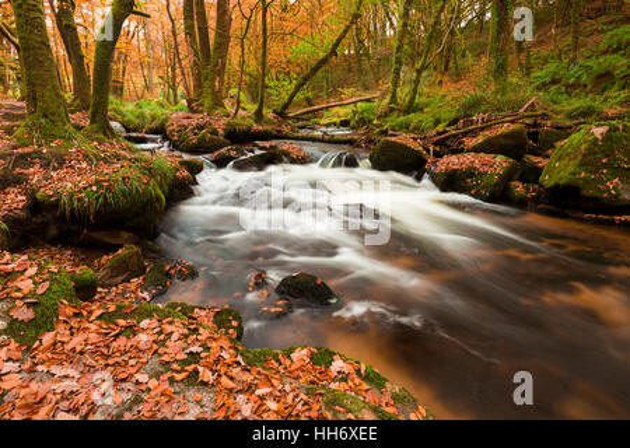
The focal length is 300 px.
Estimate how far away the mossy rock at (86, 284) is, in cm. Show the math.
Endpoints: (84, 267), (84, 300)
Physical size ≈ 34.3 cm
Size in pixels = 300 − 267 = 33 px
Distance = focal length × physical size ÷ size in pixels = 300 × 34.3 ÷ 33 = 311.8 cm
